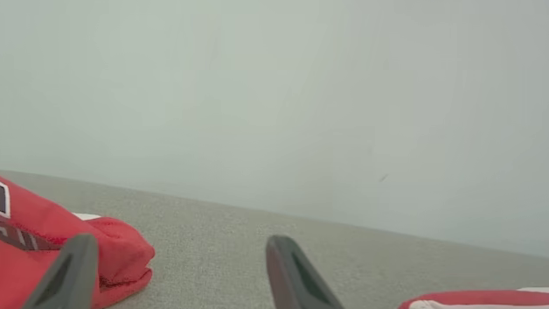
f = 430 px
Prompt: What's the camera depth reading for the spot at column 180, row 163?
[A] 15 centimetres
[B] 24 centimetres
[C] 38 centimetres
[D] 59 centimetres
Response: [D]

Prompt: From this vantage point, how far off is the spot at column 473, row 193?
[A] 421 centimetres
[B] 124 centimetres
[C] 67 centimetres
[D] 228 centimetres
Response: [C]

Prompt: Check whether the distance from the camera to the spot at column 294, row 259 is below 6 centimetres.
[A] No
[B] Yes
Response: [A]

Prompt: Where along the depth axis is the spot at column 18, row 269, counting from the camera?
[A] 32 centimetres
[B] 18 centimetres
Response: [B]

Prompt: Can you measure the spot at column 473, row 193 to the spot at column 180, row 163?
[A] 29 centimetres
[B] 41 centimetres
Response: [B]

